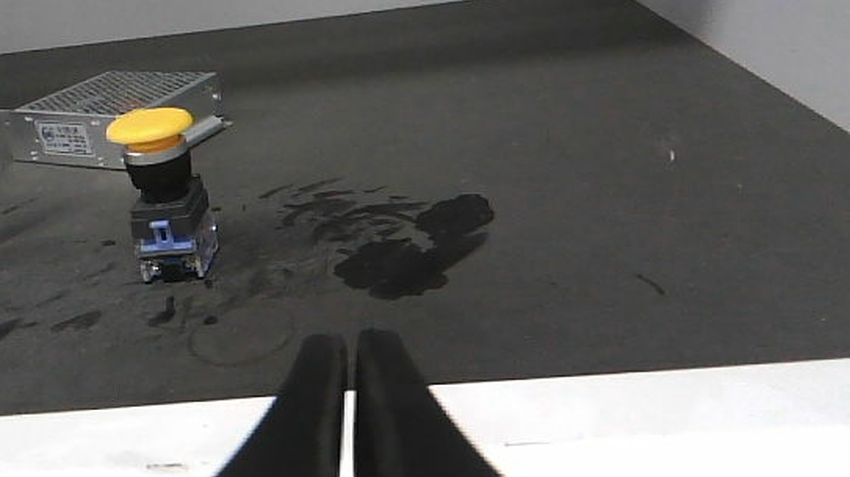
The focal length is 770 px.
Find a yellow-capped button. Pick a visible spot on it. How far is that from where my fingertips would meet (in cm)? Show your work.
Where the fingertips would meet: at (347, 390), depth ≈ 12.0 cm
Yellow-capped button: at (152, 129), depth ≈ 34.1 cm
Ahead = object depth − fingertip depth = 34.1 − 12.0 = 22.1 cm
Right of the fingertips ≈ -8.5 cm
Down from the fingertips ≈ -6.0 cm
Straight-line distance = √(ahead² + right² + down²) = √(22.1² + (-8.5)² + (-6.0)²) = 24.4 cm
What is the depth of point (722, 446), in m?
0.200
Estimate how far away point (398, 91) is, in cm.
61.1
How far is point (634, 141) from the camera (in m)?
0.450
